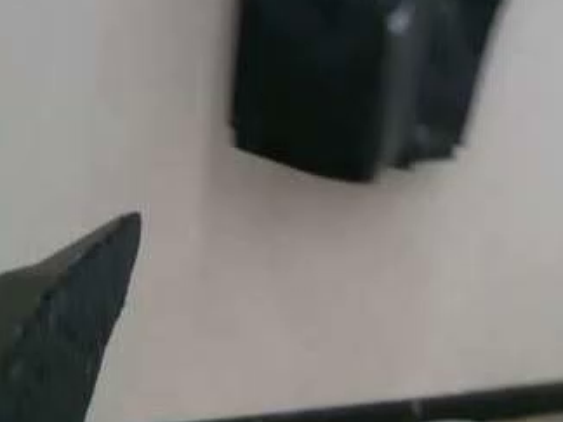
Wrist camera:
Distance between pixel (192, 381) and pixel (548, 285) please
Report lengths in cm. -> 52.8 centimeters
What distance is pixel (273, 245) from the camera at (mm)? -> 612 millimeters
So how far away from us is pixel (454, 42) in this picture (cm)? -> 54.8 centimeters
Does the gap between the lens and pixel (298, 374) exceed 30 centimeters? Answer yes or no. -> yes
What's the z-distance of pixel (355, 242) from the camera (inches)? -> 25.6 inches
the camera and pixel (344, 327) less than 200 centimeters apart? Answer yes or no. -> yes
